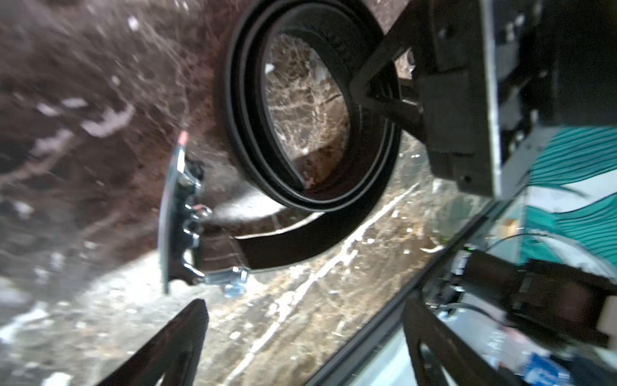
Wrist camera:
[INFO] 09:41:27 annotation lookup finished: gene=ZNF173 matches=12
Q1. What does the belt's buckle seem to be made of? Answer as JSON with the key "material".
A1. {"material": "metal"}

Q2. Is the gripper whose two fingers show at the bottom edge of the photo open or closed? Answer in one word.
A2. Open

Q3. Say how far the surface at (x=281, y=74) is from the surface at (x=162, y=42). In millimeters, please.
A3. 65

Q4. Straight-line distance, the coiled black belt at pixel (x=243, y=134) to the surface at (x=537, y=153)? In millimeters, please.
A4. 118

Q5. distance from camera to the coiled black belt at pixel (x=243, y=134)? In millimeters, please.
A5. 105

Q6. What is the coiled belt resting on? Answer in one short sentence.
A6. The belt is resting on a brown marble-patterned surface.

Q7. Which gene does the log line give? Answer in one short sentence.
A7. The log line gives the gene as ZNF173.

